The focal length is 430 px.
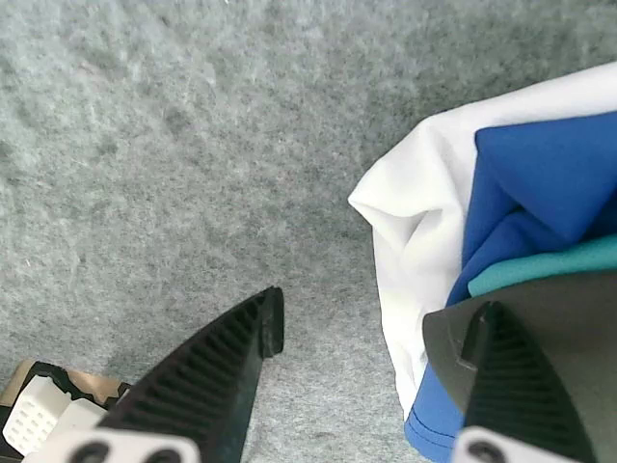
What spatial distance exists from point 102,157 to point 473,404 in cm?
16.4

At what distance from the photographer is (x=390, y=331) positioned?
0.200 meters

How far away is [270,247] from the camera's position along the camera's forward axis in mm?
192

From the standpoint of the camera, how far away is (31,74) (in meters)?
0.164

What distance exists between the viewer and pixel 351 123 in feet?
0.526

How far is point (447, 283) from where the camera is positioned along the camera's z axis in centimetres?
15.4

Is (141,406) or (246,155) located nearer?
(141,406)

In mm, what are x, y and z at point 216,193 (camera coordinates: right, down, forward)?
(-42, -16, 181)

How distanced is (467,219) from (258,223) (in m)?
0.088

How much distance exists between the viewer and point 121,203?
18.9cm

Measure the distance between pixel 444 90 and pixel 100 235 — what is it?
0.159 metres

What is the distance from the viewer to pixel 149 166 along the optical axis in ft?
0.586

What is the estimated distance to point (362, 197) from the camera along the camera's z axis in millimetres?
156

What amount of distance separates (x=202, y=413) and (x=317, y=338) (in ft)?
0.445

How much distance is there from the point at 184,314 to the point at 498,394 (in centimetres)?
16.6

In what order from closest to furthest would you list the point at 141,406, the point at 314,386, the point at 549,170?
the point at 141,406
the point at 549,170
the point at 314,386

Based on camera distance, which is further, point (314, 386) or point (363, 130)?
point (314, 386)

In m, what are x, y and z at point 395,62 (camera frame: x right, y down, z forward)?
(0.027, -0.058, 0.148)

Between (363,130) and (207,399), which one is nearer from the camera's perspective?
(207,399)

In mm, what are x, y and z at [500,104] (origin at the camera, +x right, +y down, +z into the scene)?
(57, -40, 136)

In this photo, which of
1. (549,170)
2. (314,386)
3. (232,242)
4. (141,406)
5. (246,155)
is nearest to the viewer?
(141,406)

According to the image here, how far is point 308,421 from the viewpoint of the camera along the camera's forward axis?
0.824 ft

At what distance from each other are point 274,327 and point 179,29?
10.7cm
